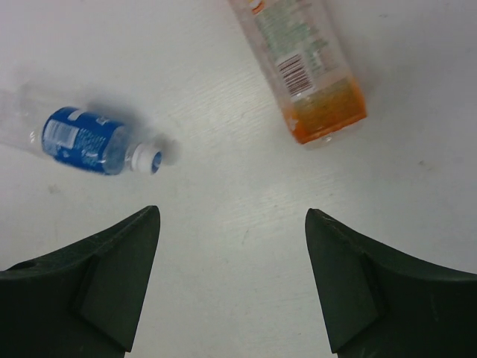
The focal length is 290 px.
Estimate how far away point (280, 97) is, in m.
0.24
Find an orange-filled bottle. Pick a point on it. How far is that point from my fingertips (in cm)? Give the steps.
Where the fingertips would meet: at (231, 215), depth ≈ 14.9 cm
Orange-filled bottle: at (294, 42), depth ≈ 21.8 cm
Ahead = object depth - fingertip depth = 21.8 - 14.9 = 6.9 cm
Right of the fingertips ≈ 4.6 cm
Down from the fingertips ≈ -12.0 cm
Straight-line distance = sqrt(ahead^2 + right^2 + down^2) = sqrt(6.9^2 + 4.6^2 + (-12.0)^2) = 14.6 cm
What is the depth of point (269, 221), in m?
0.33
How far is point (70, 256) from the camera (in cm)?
8.3
